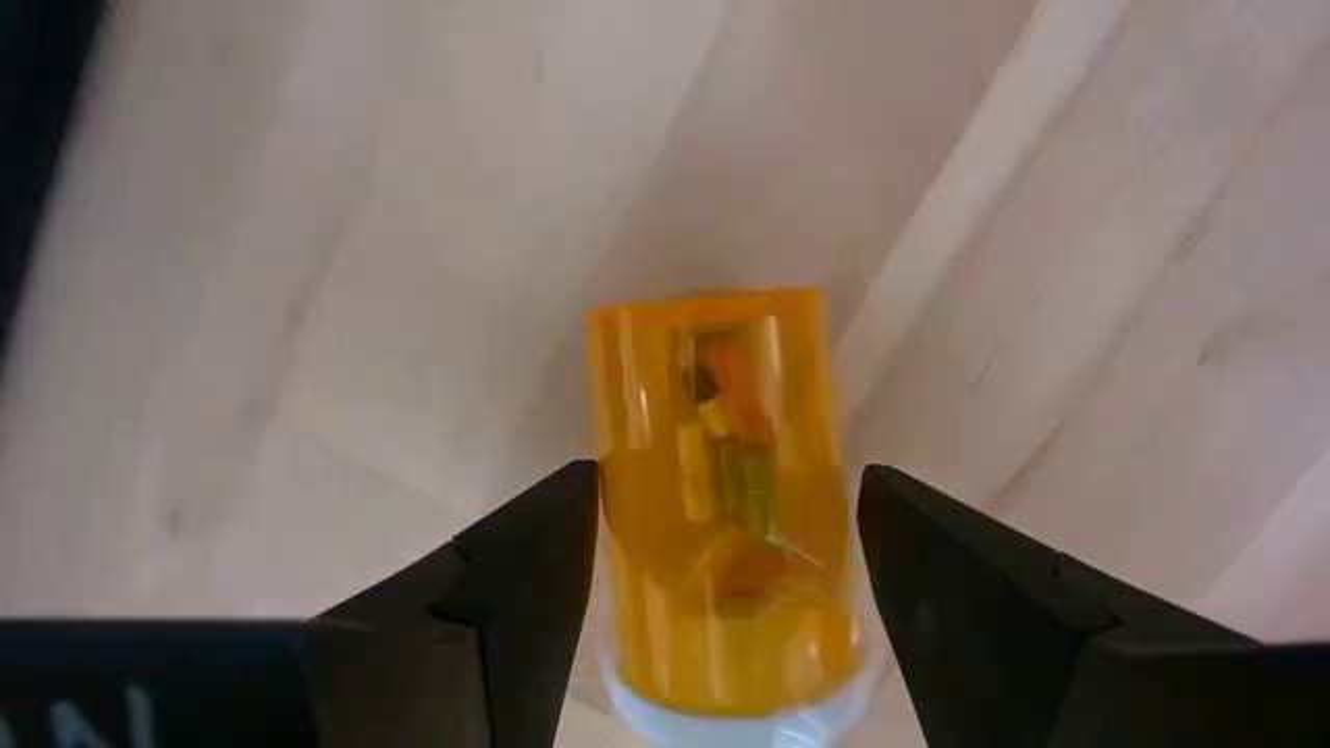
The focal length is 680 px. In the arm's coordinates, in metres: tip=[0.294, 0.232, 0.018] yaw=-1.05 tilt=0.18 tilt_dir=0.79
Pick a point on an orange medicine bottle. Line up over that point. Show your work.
Orange medicine bottle: at (726, 489)
Going straight down, the gripper lands at: (733, 498)
Error right in the picture ≈ -0.001 m
Error up in the picture ≈ 0.004 m
Picture right, in the arm's axes = (cos(yaw), sin(yaw)) = (cos(-1.05), sin(-1.05)) = (0.498, -0.867)
Picture up, in the arm's axes = (-sin(yaw), cos(yaw)) = (0.867, 0.498)
Move = error right · picture right + error up · picture up = -0.001 · (0.498, -0.867) + 0.004 · (0.867, 0.498) = (0.003, 0.003) m
Target = tip + move = (0.294, 0.232) + (0.003, 0.003) = (0.297, 0.235) m
Distance to move = √(0.003² + 0.003²) = 0.004 m
Lined up before moving (within 0.02 m)? 0.004 < 0.02, so yes
